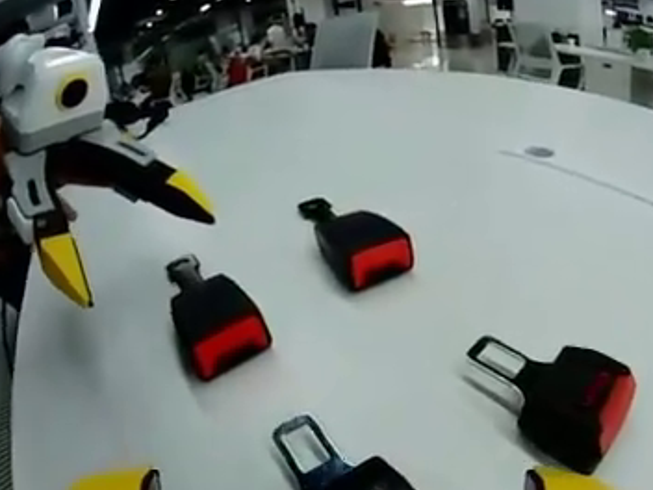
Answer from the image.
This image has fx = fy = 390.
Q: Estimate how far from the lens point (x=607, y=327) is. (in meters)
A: 0.200
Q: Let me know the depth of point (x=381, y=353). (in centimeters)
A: 21.8
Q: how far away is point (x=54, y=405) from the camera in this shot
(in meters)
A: 0.216
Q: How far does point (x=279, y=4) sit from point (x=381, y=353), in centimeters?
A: 663.0
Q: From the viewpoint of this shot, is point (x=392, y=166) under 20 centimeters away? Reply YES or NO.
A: NO.
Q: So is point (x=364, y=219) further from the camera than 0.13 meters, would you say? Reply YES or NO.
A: YES.
